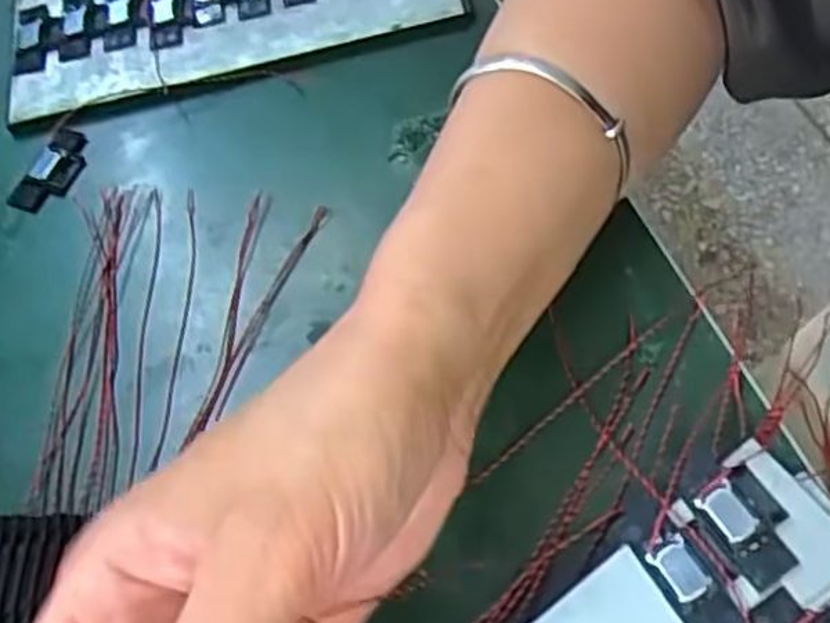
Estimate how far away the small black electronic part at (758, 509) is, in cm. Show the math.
Edges: (717, 488), (786, 574)
Real size: about 3.1 cm
Size in pixels = sqrt((786 - 717)^2 + (574 - 488)^2) = 110 px
Focal length: about 900 px
Distance from the camera = focal length * real size / size in pixels = 900 * 3.1 / 110 = 25.4 cm
